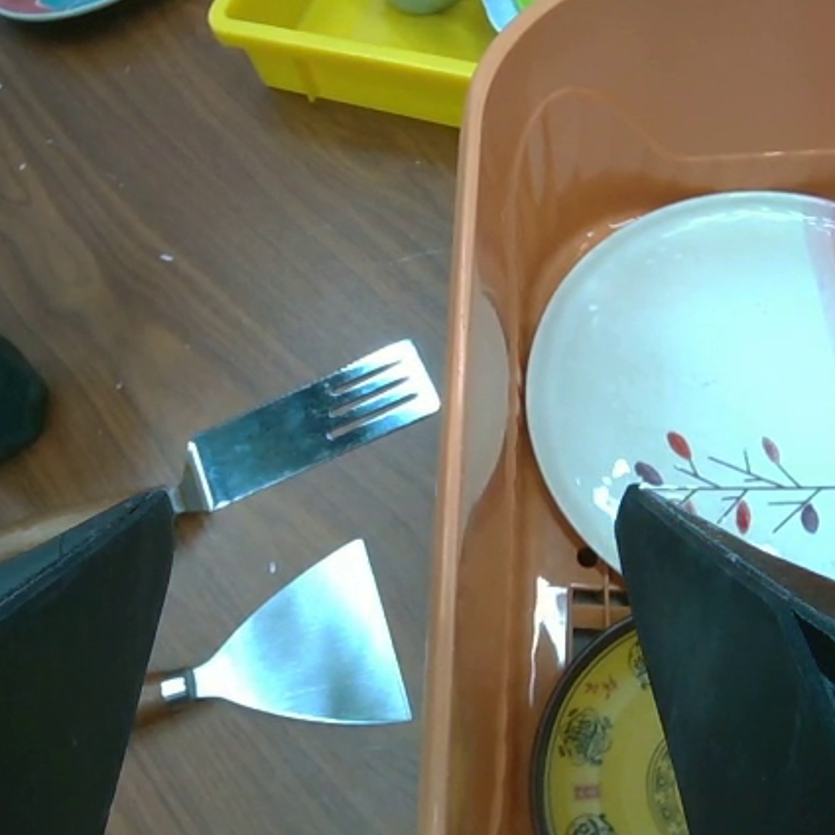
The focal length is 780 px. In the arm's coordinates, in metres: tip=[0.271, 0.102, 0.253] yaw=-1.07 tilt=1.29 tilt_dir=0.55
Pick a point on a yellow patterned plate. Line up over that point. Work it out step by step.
Yellow patterned plate: at (609, 816)
Where the gripper would land: (443, 579)
Gap right in the image: about 0.046 m
Gap up in the image: about -0.068 m
Image right, in the arm's axes = (cos(yaw), sin(yaw)) = (cos(-1.07), sin(-1.07)) = (0.480, -0.877)
Image up, in the arm's axes = (-sin(yaw), cos(yaw)) = (0.877, 0.480)
Move = gap right * image right + gap up * image up = 0.046 * (0.480, -0.877) + (-0.068) * (0.877, 0.480) = (-0.038, -0.073) m
New position = tip + move = (0.271, 0.102) + (-0.038, -0.073) = (0.233, 0.029) m
Length of the move = sqrt((-0.038)^2 + (-0.073)^2) = 0.082 m
Already lined up (within 0.02 m)? 0.082 >= 0.02, so no
